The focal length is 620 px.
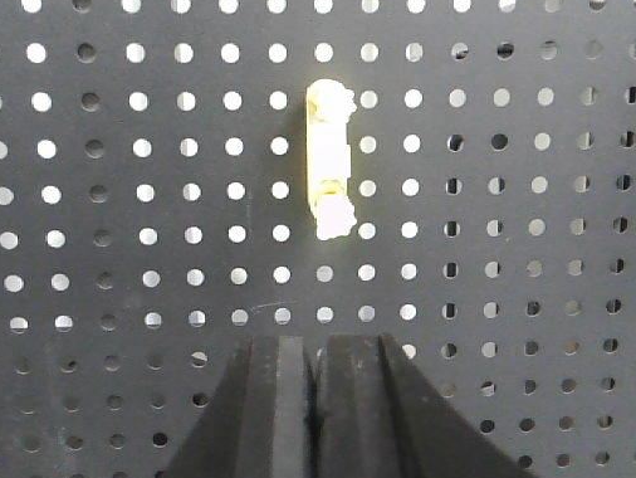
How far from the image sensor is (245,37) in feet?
0.686

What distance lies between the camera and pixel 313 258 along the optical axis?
0.753 ft

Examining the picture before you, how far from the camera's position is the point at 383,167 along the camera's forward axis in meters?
0.224

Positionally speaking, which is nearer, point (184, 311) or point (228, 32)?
point (228, 32)

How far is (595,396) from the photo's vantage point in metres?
0.251

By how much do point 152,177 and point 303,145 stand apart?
0.054 metres

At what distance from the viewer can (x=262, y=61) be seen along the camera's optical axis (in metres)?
0.211

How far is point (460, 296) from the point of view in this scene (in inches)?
9.33

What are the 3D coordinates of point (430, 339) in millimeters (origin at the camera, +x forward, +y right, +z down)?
(240, 43, 38)

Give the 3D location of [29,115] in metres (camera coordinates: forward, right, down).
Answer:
(0.210, -0.098, -0.042)

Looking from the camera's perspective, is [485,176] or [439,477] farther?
[485,176]

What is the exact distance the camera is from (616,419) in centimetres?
25.4

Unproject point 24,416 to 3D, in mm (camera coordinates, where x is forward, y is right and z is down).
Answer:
(236, -109, 66)

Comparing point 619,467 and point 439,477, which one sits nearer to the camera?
point 439,477

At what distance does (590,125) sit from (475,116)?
42mm

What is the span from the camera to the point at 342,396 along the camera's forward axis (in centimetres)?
9.4

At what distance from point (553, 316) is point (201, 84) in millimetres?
157

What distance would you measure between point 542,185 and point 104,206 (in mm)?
158

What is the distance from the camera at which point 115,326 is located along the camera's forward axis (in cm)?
23.0

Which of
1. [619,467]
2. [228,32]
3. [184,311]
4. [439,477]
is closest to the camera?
[439,477]

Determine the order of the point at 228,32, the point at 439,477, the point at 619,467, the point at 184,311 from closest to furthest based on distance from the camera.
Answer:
1. the point at 439,477
2. the point at 228,32
3. the point at 184,311
4. the point at 619,467

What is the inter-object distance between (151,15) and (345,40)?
2.58 inches
